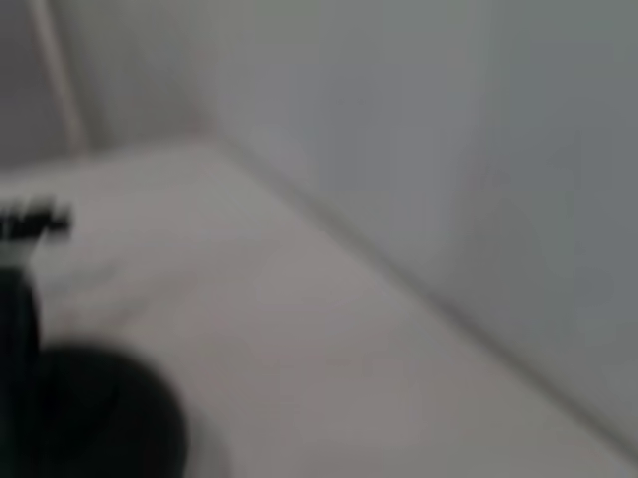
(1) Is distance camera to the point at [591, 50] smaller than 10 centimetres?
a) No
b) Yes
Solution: a
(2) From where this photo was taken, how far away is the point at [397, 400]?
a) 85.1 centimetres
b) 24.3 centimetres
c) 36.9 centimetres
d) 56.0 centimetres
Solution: c
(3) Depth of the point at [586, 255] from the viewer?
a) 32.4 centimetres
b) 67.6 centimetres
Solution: a
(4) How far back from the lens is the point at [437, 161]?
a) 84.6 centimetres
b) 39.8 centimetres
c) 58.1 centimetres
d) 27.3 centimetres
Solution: b
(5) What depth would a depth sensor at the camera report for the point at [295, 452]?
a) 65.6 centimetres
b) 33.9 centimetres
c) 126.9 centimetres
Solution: b
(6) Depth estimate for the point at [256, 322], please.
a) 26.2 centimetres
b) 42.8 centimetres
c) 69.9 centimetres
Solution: b
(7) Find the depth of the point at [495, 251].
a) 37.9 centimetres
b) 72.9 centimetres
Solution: a
